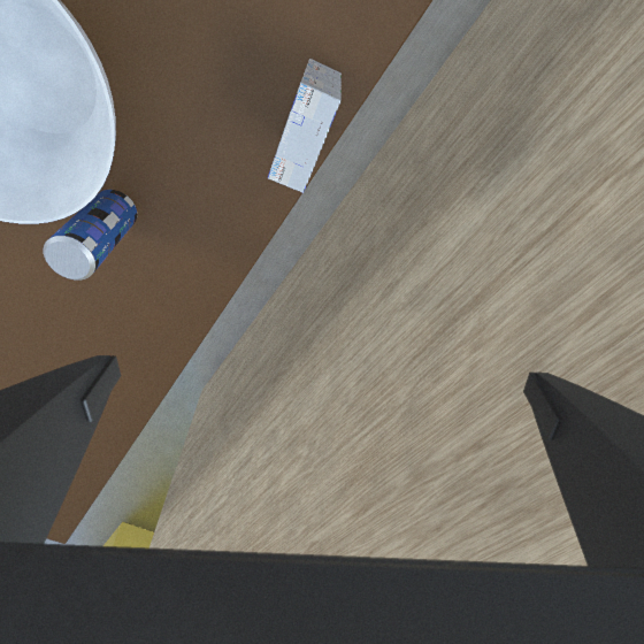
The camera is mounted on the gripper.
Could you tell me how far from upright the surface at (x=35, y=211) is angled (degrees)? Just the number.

20

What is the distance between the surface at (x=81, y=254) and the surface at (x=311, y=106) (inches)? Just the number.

11

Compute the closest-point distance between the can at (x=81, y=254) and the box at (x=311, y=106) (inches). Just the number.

8

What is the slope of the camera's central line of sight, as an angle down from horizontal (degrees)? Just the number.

52

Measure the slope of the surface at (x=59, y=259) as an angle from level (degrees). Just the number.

0

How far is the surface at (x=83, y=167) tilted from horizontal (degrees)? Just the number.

61

